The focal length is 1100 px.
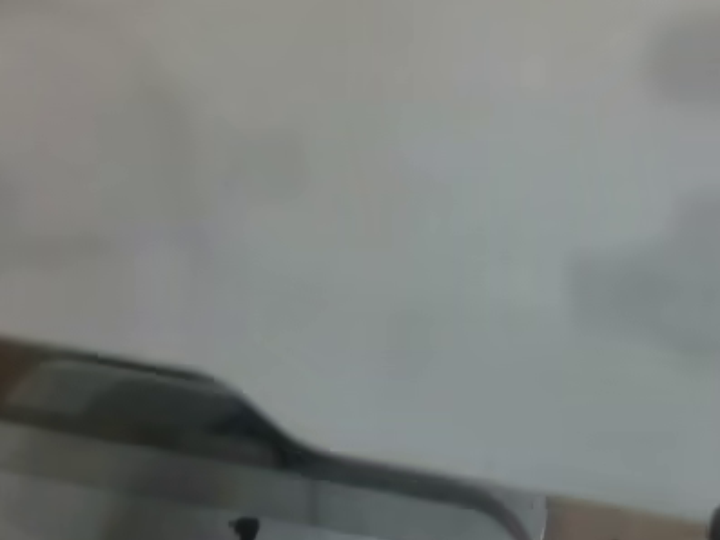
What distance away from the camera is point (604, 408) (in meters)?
0.417

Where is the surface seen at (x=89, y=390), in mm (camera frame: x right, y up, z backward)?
(-226, -102, -946)

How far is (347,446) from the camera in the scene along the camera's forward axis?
441 mm

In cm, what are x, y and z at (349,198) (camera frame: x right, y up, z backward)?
(-0.4, 2.7, -42.5)

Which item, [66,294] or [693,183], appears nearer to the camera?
[693,183]

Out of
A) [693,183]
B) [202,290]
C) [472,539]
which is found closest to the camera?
[693,183]

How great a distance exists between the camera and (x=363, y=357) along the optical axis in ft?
1.423

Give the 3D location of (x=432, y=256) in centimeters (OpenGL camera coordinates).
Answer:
(2.8, 0.5, -42.2)

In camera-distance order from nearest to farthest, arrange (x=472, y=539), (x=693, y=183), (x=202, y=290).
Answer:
1. (x=693, y=183)
2. (x=202, y=290)
3. (x=472, y=539)

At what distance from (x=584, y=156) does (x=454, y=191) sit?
0.050 m

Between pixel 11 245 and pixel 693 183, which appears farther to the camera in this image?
pixel 11 245

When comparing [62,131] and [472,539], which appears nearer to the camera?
[62,131]

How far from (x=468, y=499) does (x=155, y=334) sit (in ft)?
1.399

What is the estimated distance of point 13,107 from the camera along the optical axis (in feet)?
1.466

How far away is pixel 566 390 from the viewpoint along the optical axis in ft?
1.374

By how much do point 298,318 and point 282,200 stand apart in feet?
0.153

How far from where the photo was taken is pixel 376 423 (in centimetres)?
43.7

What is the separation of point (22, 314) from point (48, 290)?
0.050 feet

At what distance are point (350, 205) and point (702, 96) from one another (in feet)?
0.446

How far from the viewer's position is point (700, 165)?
39.6 cm

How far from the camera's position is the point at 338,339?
435 millimetres

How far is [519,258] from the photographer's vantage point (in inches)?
16.34

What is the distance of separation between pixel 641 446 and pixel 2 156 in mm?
275
